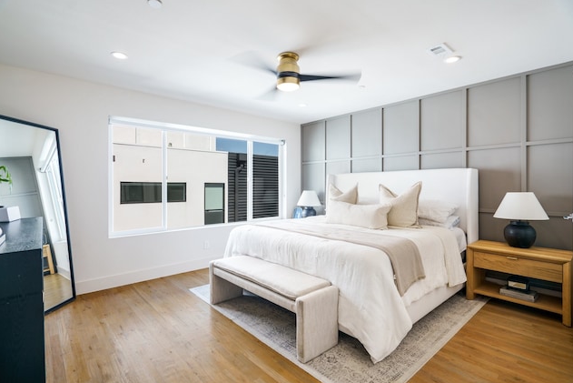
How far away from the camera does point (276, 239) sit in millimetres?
2792

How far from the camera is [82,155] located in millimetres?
3284

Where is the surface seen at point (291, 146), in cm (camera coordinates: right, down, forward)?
(11, -91, 556)

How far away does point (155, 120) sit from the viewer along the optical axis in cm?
381

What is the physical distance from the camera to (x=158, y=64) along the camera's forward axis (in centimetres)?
286

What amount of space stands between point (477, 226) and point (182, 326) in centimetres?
345

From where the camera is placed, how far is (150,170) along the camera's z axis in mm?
4098

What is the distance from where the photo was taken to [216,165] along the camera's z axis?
17.1 ft

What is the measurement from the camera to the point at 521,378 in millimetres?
1788

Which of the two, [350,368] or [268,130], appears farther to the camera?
[268,130]

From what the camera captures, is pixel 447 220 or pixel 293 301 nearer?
pixel 293 301

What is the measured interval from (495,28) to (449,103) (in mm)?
1508

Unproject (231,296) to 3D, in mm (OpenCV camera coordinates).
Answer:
(-610, 1153, 3064)

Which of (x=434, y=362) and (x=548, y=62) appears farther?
(x=548, y=62)

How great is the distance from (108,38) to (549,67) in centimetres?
427

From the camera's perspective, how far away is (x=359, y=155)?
15.4 ft

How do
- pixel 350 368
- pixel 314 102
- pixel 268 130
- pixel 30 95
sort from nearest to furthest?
pixel 350 368 → pixel 30 95 → pixel 314 102 → pixel 268 130

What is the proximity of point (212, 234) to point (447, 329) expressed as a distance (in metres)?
3.35

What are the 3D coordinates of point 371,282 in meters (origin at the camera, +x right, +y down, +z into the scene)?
(0.61, 0.65, 1.97)

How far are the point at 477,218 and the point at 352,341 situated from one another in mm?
2275

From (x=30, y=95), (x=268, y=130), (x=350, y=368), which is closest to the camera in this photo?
(x=350, y=368)

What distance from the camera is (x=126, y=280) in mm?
3568

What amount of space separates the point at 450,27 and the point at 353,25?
2.55 feet
